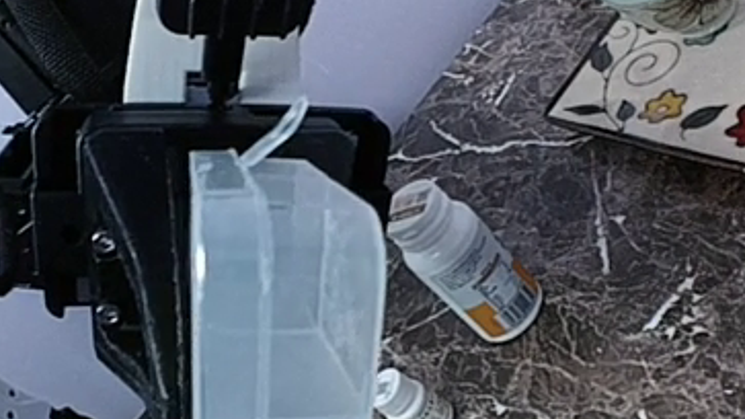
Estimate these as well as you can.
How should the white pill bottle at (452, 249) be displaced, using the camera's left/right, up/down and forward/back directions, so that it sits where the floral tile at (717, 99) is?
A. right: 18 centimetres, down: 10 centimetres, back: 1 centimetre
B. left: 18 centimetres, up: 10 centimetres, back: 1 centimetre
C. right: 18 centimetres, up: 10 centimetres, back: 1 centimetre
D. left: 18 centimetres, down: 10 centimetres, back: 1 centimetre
C. right: 18 centimetres, up: 10 centimetres, back: 1 centimetre
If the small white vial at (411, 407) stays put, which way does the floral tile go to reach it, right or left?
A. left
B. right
A. left
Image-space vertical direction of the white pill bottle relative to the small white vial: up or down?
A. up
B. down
A. up
